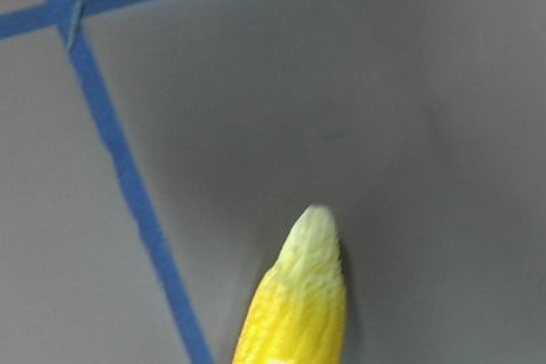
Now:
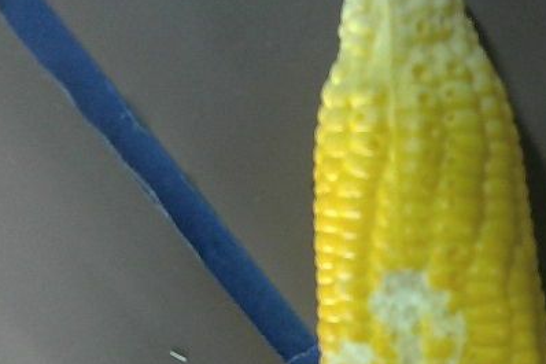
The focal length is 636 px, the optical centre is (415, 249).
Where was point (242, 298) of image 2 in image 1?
[191, 349]
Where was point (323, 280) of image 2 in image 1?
[239, 356]
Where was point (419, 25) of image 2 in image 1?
[315, 265]
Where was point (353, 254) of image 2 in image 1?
[258, 349]
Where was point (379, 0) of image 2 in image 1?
[301, 248]
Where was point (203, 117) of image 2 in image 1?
[203, 258]
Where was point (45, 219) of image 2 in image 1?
[104, 283]
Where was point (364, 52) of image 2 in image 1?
[288, 269]
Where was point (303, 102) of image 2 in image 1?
[254, 265]
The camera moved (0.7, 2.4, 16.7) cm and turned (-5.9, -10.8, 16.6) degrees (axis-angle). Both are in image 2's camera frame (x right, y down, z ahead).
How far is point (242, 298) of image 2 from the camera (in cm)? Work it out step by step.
Match in image 1: (191, 349)
Lens distortion: small
With the camera's turn undone = (191, 349) rotated by (5.9, 10.8, -16.6) degrees = (346, 320)
Parallax in x = 346 - 242 = 104 px
Pixels from centre = 346 - 415 = -69 px
Depth = (focal length * move right - pixels from centre * move ahead) / parallax = (636 * 0.7 - (-69) * 16.7) / 104 = (445.2 - (-1152.3)) / 104 = 1597.5 / 104 = 15.4 cm
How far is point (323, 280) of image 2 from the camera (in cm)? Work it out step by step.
Match in image 1: (239, 356)
Lens distortion: small
With the camera's turn undone = (239, 356) rotated by (5.9, 10.8, -16.6) degrees = (390, 315)
Parallax in x = 390 - 323 = 67 px
Pixels from centre = 390 - 415 = -25 px
Depth = (focal length * move right - pixels from centre * move ahead) / parallax = (636 * 0.7 - (-25) * 16.7) / 67 = (445.2 - (-417.5)) / 67 = 862.7 / 67 = 12.9 cm
